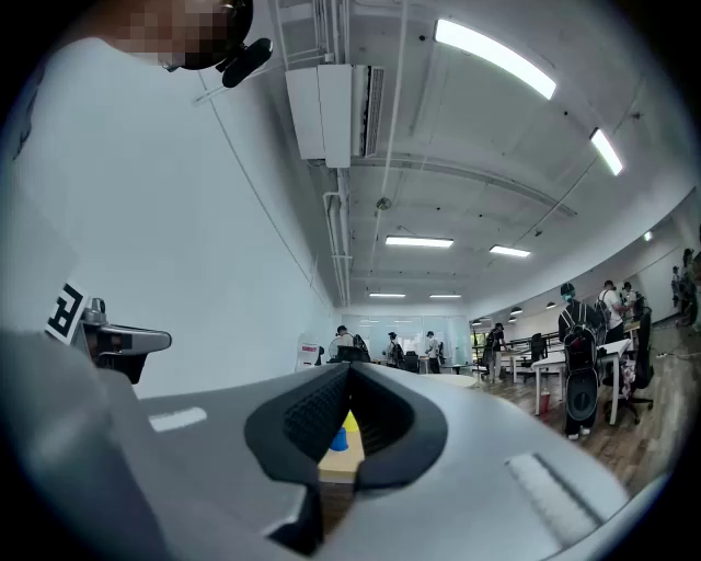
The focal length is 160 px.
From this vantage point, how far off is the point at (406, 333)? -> about 5.37m
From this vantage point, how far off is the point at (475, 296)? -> about 5.22m
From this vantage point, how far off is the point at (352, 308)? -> about 5.78m
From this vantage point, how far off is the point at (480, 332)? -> about 4.83m
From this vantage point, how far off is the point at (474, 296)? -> about 5.28m
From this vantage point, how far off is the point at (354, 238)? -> about 3.97m
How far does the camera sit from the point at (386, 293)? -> about 5.87m
